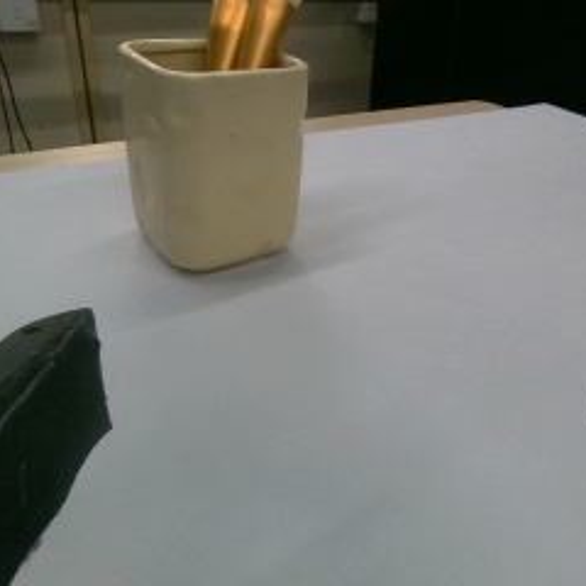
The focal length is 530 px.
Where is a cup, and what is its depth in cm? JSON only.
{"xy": [208, 120], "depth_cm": 24.7}
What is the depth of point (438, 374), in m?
0.248
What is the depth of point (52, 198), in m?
0.366
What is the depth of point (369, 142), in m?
0.515
